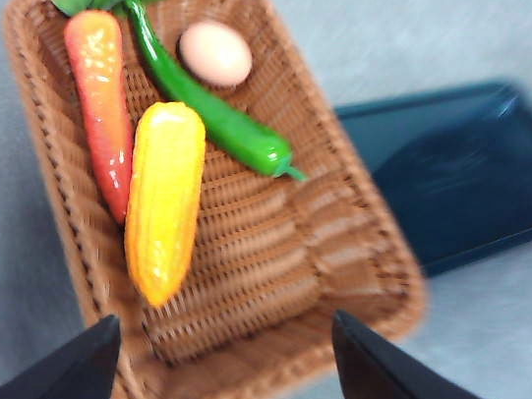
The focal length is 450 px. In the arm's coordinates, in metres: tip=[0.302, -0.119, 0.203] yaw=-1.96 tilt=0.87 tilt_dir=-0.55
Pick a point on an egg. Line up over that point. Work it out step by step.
Egg: at (215, 53)
Going straight down, the gripper lands at: (182, 390)
Offset right in the image ≈ 0.013 m
Offset up in the image ≈ 0.245 m
Image right, in the arm's axes = (cos(yaw), sin(yaw)) = (cos(-1.96), sin(-1.96)) = (-0.379, -0.925)
Image up, in the arm's axes = (-sin(yaw), cos(yaw)) = (0.925, -0.379)
Move = offset right * image right + offset up * image up = 0.013 * (-0.379, -0.925) + 0.245 * (0.925, -0.379) = (0.222, -0.105) m
Target = tip + move = (0.302, -0.119) + (0.222, -0.105) = (0.524, -0.224) m
Length of the move = sqrt(0.222^2 + (-0.105)^2) = 0.246 m
Lined up to begin with (within 0.02 m)? 0.246 >= 0.02, so no
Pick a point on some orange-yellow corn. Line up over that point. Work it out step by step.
Orange-yellow corn: at (162, 202)
Going straight down, the gripper lands at: (182, 390)
Offset right in the image ≈ -0.019 m
Offset up in the image ≈ 0.105 m
Image right, in the arm's axes = (cos(yaw), sin(yaw)) = (cos(-1.96), sin(-1.96)) = (-0.379, -0.925)
Image up, in the arm's axes = (-sin(yaw), cos(yaw)) = (0.925, -0.379)
Move = offset right * image right + offset up * image up = -0.019 * (-0.379, -0.925) + 0.105 * (0.925, -0.379) = (0.104, -0.022) m
Target = tip + move = (0.302, -0.119) + (0.104, -0.022) = (0.406, -0.141) m
Length of the move = sqrt(0.104^2 + (-0.022)^2) = 0.106 m
Lined up to begin with (within 0.02 m)? 0.106 >= 0.02, so no
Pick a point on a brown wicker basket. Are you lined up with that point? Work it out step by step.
Brown wicker basket: at (270, 266)
Going straight down, the gripper lands at: (182, 390)
Offset right in the image ≈ 0.063 m
Offset up in the image ≈ 0.089 m
Image right, in the arm's axes = (cos(yaw), sin(yaw)) = (cos(-1.96), sin(-1.96)) = (-0.379, -0.925)
Image up, in the arm's axes = (-sin(yaw), cos(yaw)) = (0.925, -0.379)
Move = offset right * image right + offset up * image up = 0.063 * (-0.379, -0.925) + 0.089 * (0.925, -0.379) = (0.058, -0.092) m
Target = tip + move = (0.302, -0.119) + (0.058, -0.092) = (0.360, -0.211) m
Length of the move = sqrt(0.058^2 + (-0.092)^2) = 0.109 m
Lined up (within 0.02 m)? 0.109 >= 0.02, so no
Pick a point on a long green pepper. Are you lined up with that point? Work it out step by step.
Long green pepper: at (209, 114)
Going straight down, the gripper lands at: (182, 390)
Offset right in the image ≈ 0.011 m
Offset up in the image ≈ 0.195 m
Image right, in the arm's axes = (cos(yaw), sin(yaw)) = (cos(-1.96), sin(-1.96)) = (-0.379, -0.925)
Image up, in the arm's axes = (-sin(yaw), cos(yaw)) = (0.925, -0.379)
Move = offset right * image right + offset up * image up = 0.011 * (-0.379, -0.925) + 0.195 * (0.925, -0.379) = (0.176, -0.084) m
Target = tip + move = (0.302, -0.119) + (0.176, -0.084) = (0.478, -0.203) m
Length of the move = sqrt(0.176^2 + (-0.084)^2) = 0.195 m
Lined up (within 0.02 m)? 0.195 >= 0.02, so no
